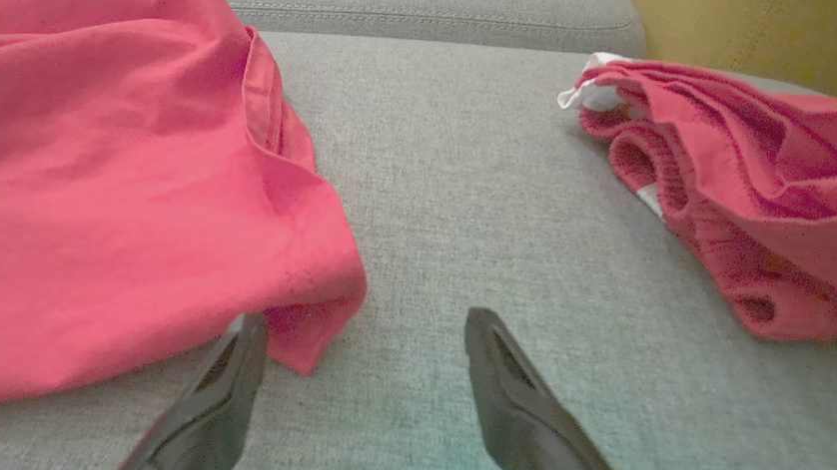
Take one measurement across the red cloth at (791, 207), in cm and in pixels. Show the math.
Real size ~ 6.9 cm
Endpoints: (767, 338), (813, 95)
Apparent size = sqrt((813 - 767)**2 + (338 - 95)**2) = 247 px
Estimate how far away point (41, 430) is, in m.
0.123
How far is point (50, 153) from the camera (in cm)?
17.8
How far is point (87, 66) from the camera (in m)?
0.190
